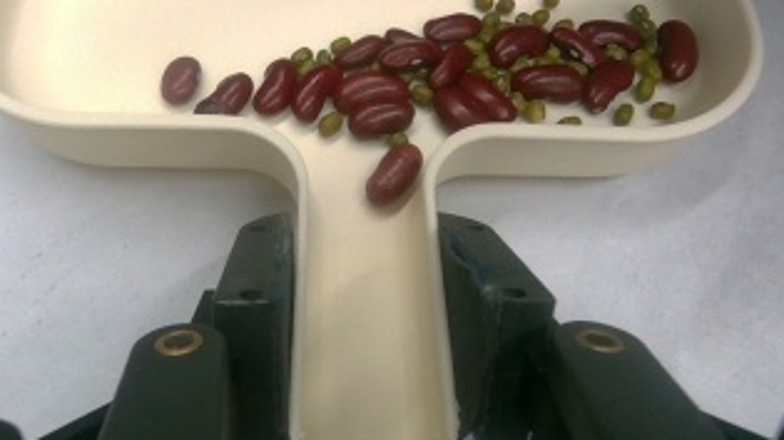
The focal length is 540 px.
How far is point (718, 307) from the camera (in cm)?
12.0
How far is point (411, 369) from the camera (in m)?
0.099
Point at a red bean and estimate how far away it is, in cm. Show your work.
Location: (396, 170)
Opposite edges: (376, 202), (414, 144)
Size in the image = √((414 - 376)² + (202 - 144)²) = 69 px
Real size ≈ 1.4 cm
Depth = focal length · real size / size in the image = 540 · 1.4 / 69 = 11.0 cm
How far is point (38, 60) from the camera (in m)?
0.123
